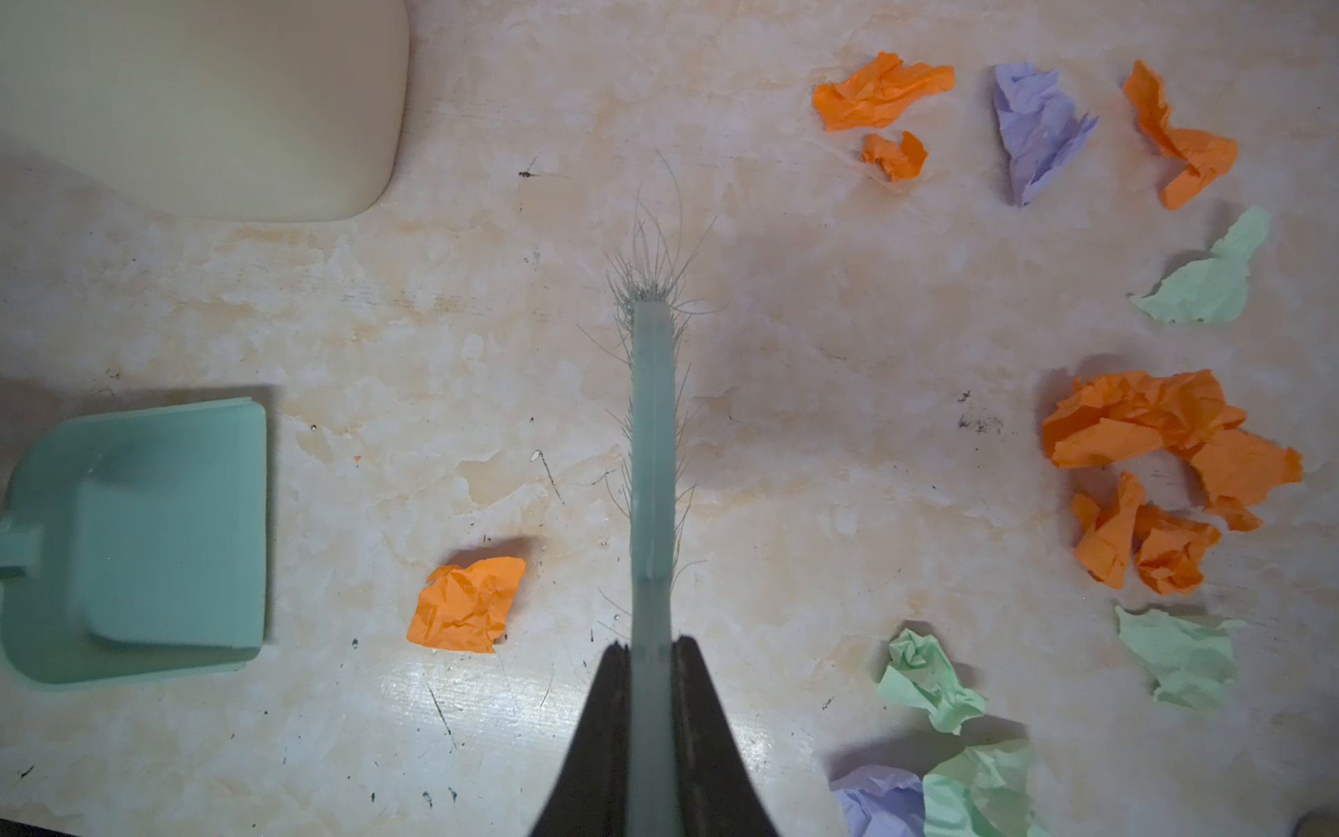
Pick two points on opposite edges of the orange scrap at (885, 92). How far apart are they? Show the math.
True span: about 3.6 cm
Edge pixels: (870, 64), (898, 116)
Span in the image = sqrt((898 - 870)^2 + (116 - 64)^2) = 59 px
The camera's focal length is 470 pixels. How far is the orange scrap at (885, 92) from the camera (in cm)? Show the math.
Distance = focal length * true span / span in the image = 470 * 3.6 / 59 = 28.7 cm
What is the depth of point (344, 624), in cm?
27.6
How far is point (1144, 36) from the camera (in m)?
0.324
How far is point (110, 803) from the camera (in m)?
0.265
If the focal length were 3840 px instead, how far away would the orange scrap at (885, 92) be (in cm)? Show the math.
Distance = focal length * true span / span in the image = 3840 * 3.6 / 59 = 234.3 cm
